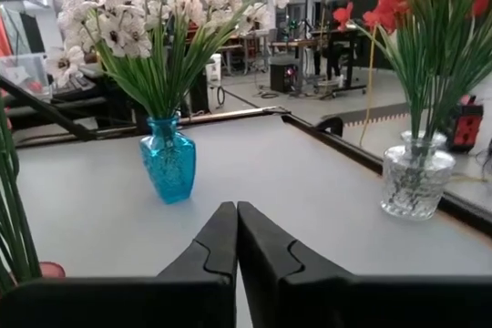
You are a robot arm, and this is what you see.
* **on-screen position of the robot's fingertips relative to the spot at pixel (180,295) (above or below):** Above.
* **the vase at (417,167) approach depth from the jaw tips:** 0.23 m.
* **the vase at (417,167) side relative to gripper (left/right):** Right.
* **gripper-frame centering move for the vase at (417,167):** 0.24 m to the right, 0.07 m down.
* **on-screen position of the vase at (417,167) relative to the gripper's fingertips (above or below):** Above.
